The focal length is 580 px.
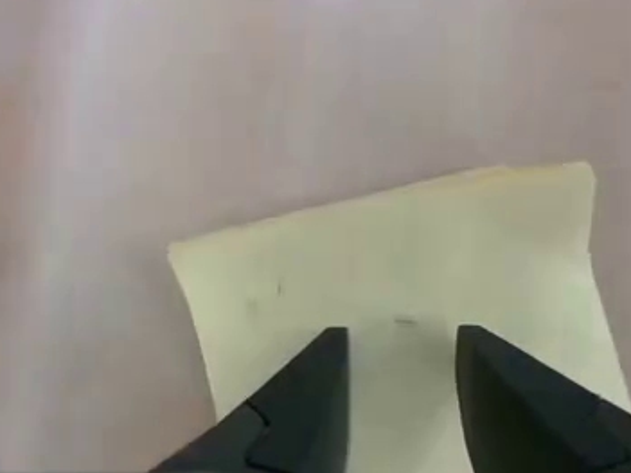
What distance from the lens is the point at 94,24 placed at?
128 millimetres

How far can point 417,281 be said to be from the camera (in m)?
0.110

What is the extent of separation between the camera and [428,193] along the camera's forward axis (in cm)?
11.1

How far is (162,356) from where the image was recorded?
116mm

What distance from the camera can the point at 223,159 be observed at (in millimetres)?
121

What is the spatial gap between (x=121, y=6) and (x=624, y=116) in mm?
107

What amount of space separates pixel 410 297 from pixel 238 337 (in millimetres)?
33

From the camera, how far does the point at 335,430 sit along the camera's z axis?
76 mm

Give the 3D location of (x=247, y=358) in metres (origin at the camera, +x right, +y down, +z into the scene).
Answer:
(-0.012, 0.023, 0.109)

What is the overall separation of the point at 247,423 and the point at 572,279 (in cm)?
7.2

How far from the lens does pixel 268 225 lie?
0.359 feet

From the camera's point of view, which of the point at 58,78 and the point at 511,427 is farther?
the point at 58,78

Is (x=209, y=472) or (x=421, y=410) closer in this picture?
(x=209, y=472)

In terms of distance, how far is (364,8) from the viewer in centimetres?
12.1

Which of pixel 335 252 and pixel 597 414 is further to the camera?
pixel 335 252

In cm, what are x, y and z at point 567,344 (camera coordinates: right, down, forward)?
(4.8, 2.1, 10.8)

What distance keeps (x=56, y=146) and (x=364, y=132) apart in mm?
63

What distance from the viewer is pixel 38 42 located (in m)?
0.128

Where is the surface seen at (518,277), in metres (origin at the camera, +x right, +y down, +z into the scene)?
(0.039, 0.008, 0.110)

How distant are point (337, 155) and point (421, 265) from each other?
0.091 feet

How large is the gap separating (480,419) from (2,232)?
0.326ft
